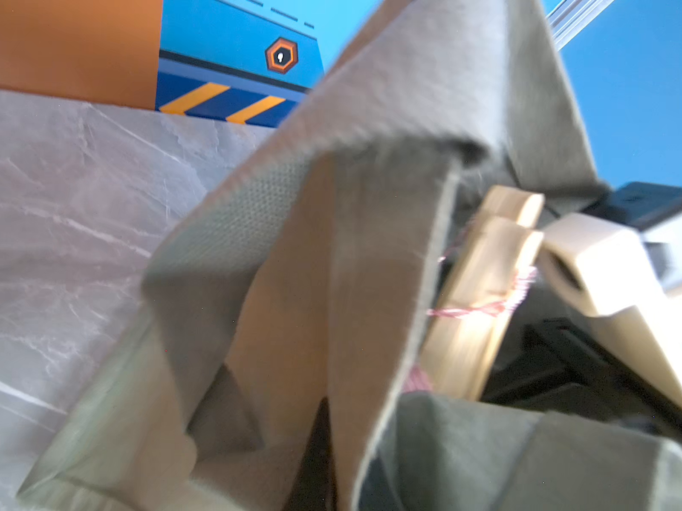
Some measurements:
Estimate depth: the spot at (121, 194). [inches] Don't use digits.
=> Twelve inches.
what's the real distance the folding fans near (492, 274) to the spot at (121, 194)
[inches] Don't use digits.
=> Fourteen inches.
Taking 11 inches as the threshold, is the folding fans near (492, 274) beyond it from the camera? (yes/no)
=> No.
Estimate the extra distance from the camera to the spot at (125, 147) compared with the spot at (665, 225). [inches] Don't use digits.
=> Eight inches.
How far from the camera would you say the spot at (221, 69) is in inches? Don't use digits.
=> Fourteen inches.
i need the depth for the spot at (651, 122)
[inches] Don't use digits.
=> Eighteen inches.
